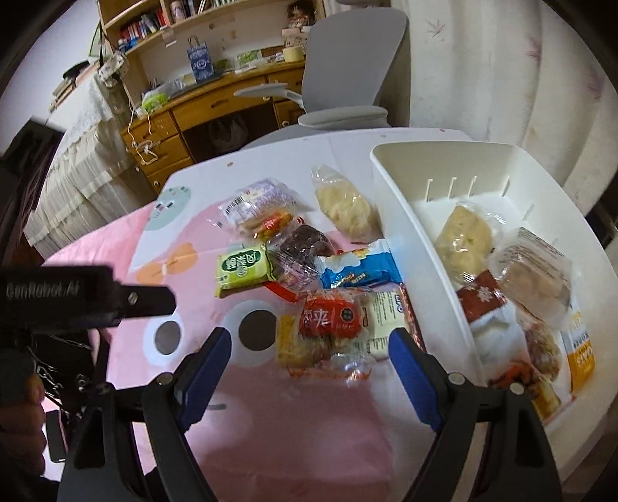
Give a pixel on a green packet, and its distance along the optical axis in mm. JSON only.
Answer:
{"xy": [241, 266], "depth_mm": 237}

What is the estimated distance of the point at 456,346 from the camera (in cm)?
11.2

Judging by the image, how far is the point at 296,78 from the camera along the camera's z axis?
2.723 feet

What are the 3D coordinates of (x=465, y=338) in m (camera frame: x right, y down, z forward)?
(0.083, 0.039, 0.102)

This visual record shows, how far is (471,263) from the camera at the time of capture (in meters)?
0.187

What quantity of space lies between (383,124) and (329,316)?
550 mm

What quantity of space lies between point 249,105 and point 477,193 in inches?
42.22

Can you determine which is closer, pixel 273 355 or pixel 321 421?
pixel 321 421

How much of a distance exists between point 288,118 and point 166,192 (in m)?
0.869

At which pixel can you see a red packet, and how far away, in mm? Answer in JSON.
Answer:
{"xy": [332, 316], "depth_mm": 167}

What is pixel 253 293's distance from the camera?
239 millimetres

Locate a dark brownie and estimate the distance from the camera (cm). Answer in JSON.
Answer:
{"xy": [305, 241], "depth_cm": 24.2}

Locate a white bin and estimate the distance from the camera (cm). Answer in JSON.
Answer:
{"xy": [386, 185], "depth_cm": 18.4}

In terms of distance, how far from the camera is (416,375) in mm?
80

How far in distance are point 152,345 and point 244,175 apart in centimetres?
29.8

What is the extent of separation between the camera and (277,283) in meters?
0.238

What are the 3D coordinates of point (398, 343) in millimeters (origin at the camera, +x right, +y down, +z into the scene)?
(42, 37, 102)

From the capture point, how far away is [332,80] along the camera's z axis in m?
0.620

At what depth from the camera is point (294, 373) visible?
171mm

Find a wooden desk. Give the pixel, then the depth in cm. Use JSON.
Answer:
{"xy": [216, 104], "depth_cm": 87.1}

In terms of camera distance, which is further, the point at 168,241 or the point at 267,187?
the point at 168,241

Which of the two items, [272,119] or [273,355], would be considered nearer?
[273,355]

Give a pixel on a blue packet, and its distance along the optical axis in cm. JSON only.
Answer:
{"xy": [359, 270], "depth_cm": 21.2}
